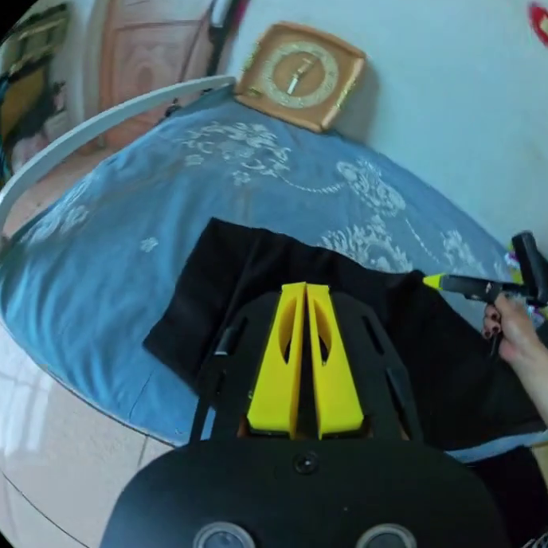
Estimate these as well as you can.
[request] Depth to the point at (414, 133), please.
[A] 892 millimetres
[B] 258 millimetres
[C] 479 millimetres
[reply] [A]
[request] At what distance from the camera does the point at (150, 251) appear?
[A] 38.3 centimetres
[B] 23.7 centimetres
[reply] [A]
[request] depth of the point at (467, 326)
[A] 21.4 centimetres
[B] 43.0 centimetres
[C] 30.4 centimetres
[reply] [B]
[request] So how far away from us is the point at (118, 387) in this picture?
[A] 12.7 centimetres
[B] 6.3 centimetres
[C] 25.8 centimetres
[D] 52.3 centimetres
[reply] [C]
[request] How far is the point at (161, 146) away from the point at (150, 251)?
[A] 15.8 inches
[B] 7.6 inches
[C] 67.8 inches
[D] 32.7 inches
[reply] [A]
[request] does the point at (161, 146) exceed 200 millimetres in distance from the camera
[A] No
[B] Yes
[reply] [B]
